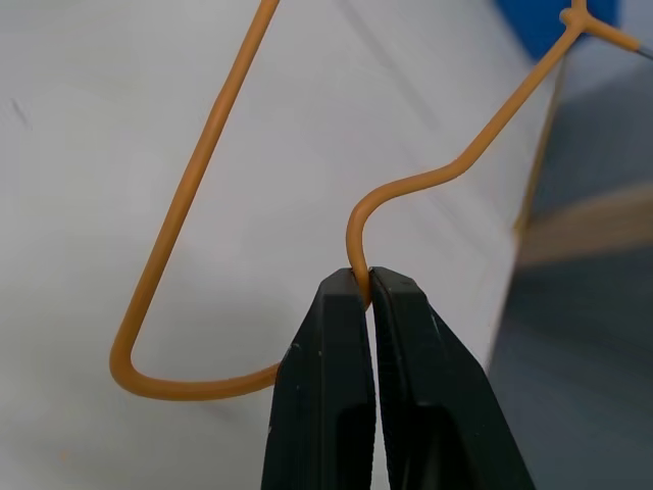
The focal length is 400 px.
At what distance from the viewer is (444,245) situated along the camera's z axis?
258mm

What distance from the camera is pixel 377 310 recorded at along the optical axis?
0.281 feet

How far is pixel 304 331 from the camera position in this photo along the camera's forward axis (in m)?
0.075

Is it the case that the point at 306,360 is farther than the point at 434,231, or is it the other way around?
the point at 434,231

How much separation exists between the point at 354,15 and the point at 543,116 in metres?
0.261

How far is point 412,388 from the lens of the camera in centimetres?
6.2

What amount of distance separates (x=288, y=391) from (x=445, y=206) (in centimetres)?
22.9

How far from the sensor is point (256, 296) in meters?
0.160

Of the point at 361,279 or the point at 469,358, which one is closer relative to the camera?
the point at 469,358

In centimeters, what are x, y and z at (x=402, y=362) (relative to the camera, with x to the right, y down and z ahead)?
(1.3, 2.0, 6.6)

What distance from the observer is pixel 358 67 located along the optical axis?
9.88 inches

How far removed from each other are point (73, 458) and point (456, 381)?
10.9cm

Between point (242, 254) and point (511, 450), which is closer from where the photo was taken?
point (511, 450)

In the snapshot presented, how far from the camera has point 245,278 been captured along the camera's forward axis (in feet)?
0.521

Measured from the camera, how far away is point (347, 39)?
0.251m

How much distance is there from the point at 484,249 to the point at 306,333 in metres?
0.246

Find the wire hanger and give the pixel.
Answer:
[352,241]

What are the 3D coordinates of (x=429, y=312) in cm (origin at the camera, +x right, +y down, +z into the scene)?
(2.0, 1.3, 7.6)
